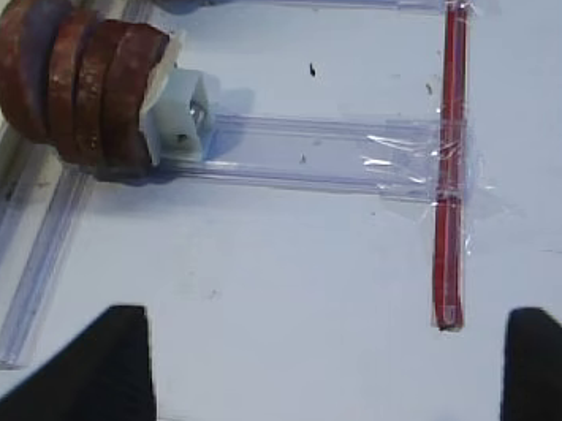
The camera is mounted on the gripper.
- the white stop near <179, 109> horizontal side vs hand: left
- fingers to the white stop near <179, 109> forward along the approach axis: 20.1 centimetres
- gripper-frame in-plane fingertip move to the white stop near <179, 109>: left by 6.0 centimetres, down by 2.6 centimetres
